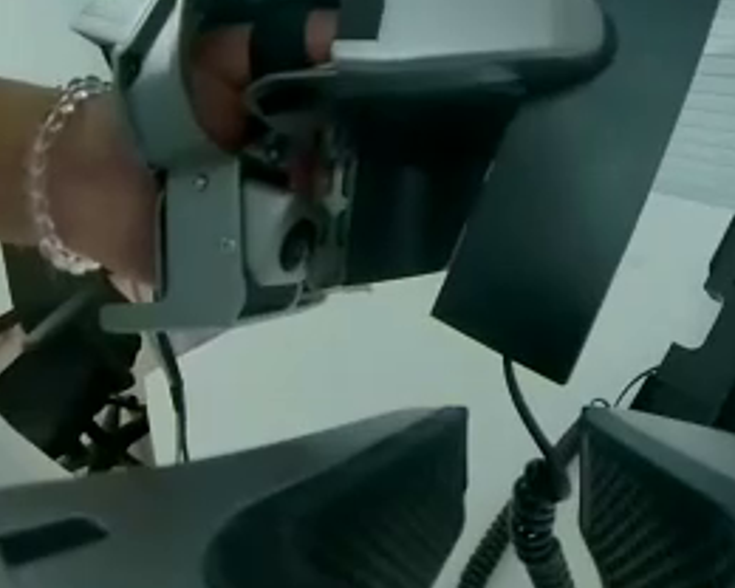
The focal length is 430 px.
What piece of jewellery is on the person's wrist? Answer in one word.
Bracelet
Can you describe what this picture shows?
A person's hand is in a grey and black mechanical device above a pale surface, with a dark flat panel beside it, a coiled black cable below and dark ribbed gripper jaws at the bottom edge.
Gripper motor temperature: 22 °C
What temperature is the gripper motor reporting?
The gripper motor is reporting 22 °C.
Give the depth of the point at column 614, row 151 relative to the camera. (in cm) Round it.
10
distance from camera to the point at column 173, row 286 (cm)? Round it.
14
